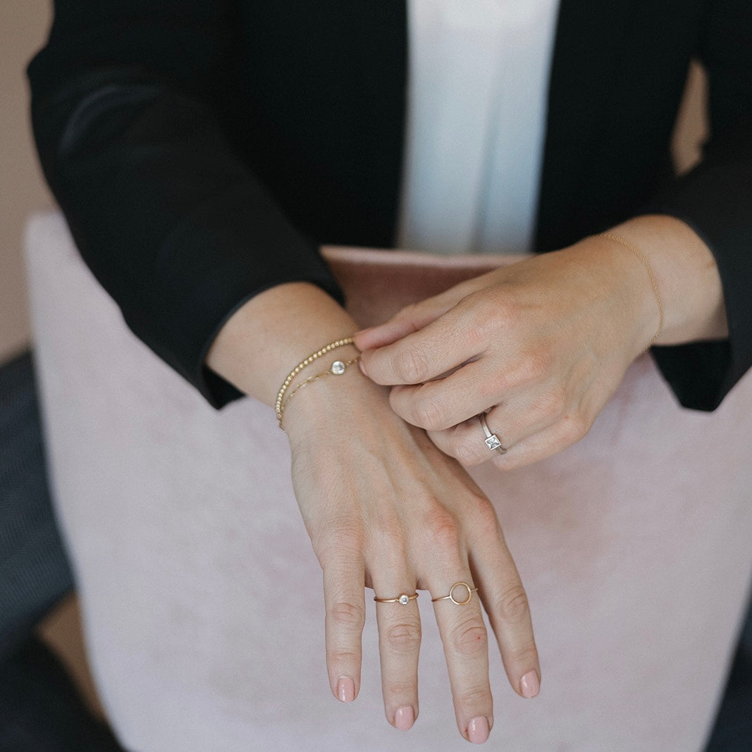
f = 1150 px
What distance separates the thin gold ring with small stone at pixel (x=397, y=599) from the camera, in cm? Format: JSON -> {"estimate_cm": 49.2}
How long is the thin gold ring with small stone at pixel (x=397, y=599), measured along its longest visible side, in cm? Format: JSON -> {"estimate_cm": 1.8}
